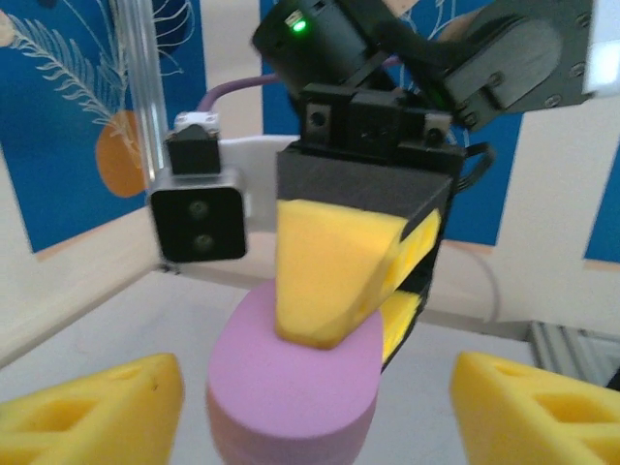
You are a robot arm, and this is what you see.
Can you measure the surface at (352, 191) to the pink charging case at (290, 382)? I need it in cm.
roughly 5.4 centimeters

how far away is the surface at (87, 385) from the surface at (77, 358)
I need it in cm.
About 57.2 centimeters.

When you look at this picture and think about how far things are from the camera, which would you say is nearer, the surface at (352, 191) or the pink charging case at (290, 382)?
It looks like the pink charging case at (290, 382) is nearer.

Distance of the surface at (443, 442) from camera < 30 centimeters? Yes or no?
no

Estimate depth: the surface at (46, 58). I need it in cm.
Its depth is about 55.0 centimeters.

